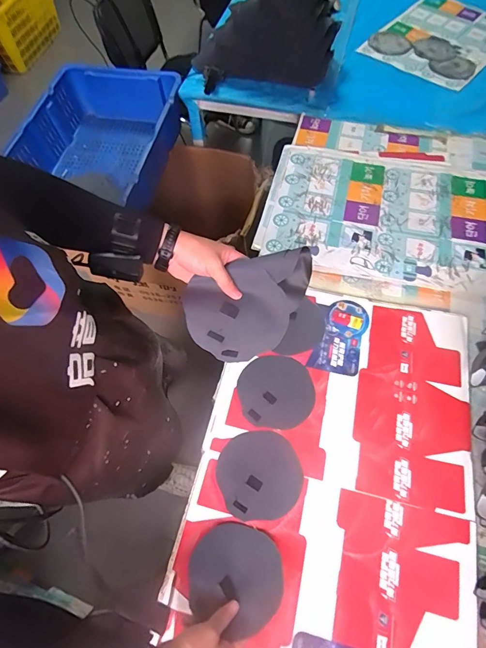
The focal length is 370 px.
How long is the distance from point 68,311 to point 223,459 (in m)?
0.43

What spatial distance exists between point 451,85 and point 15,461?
5.241ft

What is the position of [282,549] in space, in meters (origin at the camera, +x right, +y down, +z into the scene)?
(0.065, 0.369, 0.608)

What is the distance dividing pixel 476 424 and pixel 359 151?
31.13 inches

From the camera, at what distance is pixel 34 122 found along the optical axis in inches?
50.40

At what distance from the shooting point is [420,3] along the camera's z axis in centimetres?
151.1

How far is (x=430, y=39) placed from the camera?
1366 mm

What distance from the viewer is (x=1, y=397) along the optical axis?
11.39 inches

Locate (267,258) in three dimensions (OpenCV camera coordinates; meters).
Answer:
(0.037, -0.099, 0.562)

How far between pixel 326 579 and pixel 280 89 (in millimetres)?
1381

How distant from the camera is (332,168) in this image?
1.03 metres

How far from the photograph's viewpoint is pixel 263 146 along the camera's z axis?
234.6 centimetres

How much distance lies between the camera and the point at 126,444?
20.65 inches

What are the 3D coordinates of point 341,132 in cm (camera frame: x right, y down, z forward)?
(30.5, -59.2, 114.7)

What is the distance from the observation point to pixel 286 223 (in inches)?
37.18

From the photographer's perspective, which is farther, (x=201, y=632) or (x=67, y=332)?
(x=201, y=632)

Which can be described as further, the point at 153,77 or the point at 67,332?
the point at 153,77

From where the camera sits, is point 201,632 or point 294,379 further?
point 294,379

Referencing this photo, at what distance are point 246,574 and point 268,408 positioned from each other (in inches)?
10.62

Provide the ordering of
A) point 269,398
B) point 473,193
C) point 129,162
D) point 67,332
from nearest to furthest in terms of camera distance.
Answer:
1. point 67,332
2. point 269,398
3. point 473,193
4. point 129,162

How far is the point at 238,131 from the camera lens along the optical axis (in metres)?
2.43

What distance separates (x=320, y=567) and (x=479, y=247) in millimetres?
793

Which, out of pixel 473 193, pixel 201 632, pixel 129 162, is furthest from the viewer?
pixel 129 162
